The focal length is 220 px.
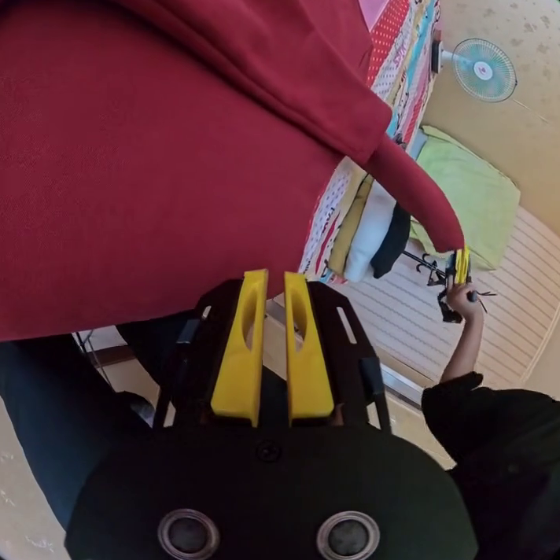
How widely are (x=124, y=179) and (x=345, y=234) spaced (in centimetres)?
65.1

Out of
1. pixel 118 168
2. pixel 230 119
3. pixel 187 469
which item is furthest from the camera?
pixel 230 119

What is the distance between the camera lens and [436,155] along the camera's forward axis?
5.413 feet

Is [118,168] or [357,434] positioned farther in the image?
[118,168]

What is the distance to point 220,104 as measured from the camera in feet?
0.48

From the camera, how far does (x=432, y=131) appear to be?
5.256 ft

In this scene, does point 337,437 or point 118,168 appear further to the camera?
point 118,168

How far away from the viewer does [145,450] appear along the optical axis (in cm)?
4.3

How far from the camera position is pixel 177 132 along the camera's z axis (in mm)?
134

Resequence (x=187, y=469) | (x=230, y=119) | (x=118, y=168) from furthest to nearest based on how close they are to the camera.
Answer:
1. (x=230, y=119)
2. (x=118, y=168)
3. (x=187, y=469)

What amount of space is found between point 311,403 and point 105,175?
6.68 inches

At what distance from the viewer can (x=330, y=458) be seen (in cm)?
4.4

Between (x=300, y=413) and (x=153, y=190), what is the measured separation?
169 mm

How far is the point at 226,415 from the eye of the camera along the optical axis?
60 mm

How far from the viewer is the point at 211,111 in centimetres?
14.5

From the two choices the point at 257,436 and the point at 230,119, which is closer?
the point at 257,436

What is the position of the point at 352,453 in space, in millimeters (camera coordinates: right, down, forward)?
(19, 45, 45)

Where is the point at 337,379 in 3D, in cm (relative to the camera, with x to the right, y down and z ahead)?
(2.0, 3.4, 7.0)

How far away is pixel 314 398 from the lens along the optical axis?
2.58 inches

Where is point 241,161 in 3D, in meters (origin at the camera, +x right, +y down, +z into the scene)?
(-0.037, -0.116, 0.197)

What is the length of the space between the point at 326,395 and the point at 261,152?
227 millimetres

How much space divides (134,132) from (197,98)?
5.7 cm

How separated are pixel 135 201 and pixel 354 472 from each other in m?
0.19
